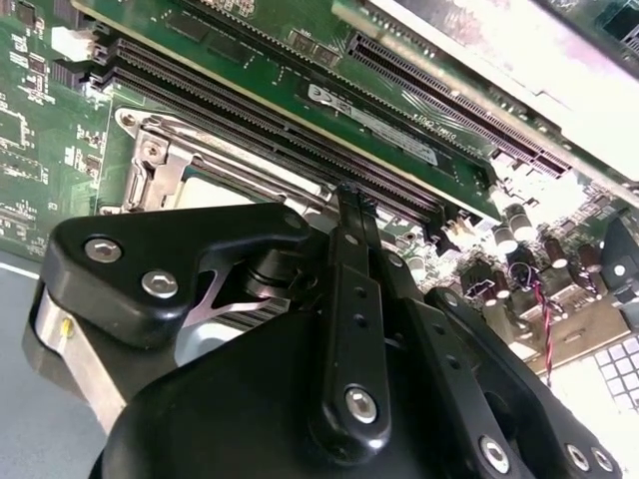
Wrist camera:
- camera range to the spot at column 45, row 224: 19 centimeters
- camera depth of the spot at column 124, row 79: 13 centimeters
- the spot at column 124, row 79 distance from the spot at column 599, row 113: 13 centimeters
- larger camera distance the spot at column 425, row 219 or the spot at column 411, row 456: The spot at column 425, row 219
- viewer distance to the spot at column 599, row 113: 6 centimeters
